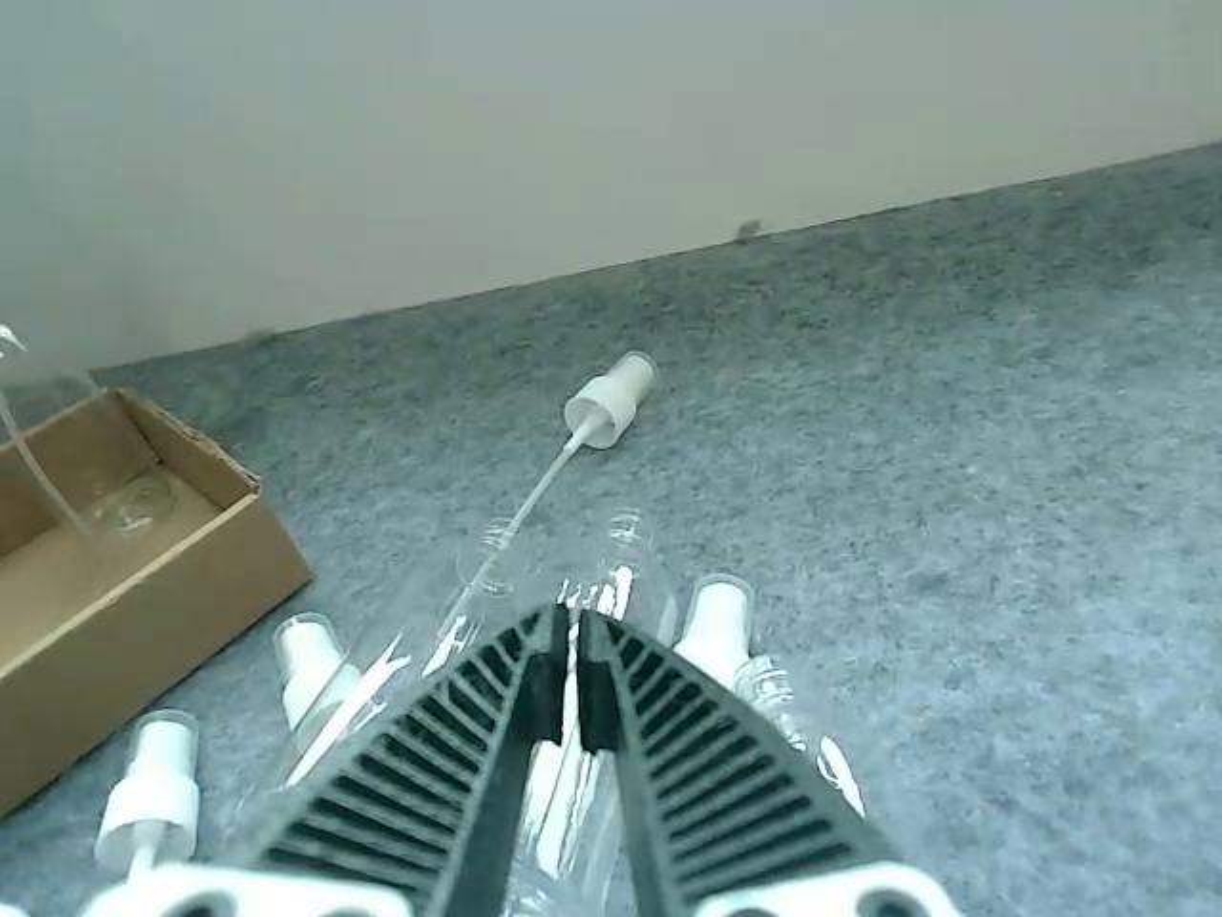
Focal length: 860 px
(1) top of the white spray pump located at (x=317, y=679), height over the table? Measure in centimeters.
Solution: 2.0 centimetres
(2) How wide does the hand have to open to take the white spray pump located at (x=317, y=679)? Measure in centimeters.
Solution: 2.0 centimetres
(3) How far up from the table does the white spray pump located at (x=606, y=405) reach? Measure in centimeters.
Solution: 2.0 centimetres
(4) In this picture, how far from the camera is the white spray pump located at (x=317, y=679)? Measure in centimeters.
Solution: 23.9 centimetres
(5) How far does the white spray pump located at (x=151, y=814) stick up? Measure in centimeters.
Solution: 1.8 centimetres
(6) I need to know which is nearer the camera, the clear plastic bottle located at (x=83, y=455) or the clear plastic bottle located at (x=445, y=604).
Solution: the clear plastic bottle located at (x=445, y=604)
